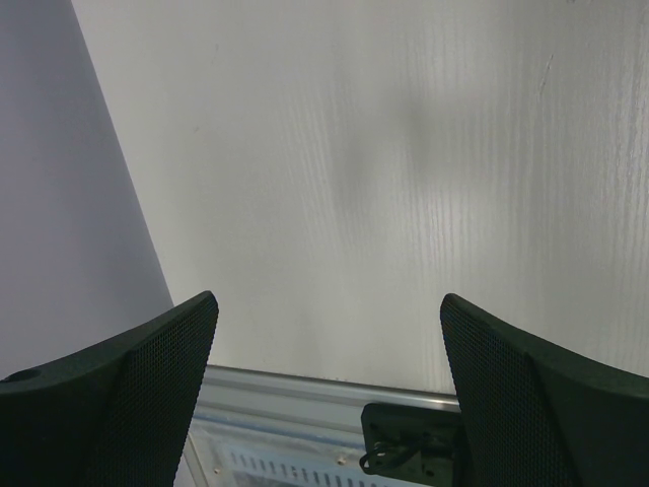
point x=157, y=16 z-depth = 245 mm.
point x=316, y=175 ↔ point x=454, y=415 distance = 197 mm.
more distant of point x=245, y=421 / point x=255, y=212 = Point x=245, y=421.
